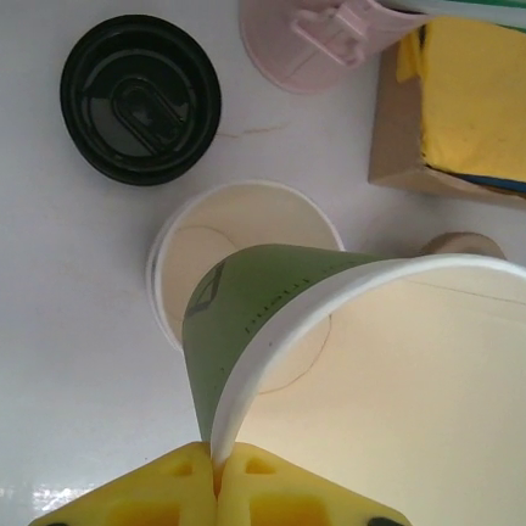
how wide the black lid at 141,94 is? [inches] 3.5 in.
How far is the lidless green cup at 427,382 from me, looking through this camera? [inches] 5.6 in.
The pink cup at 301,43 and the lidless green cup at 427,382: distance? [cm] 21.7 cm.
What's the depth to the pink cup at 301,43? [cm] 27.5 cm.
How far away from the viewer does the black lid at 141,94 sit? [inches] 11.3 in.
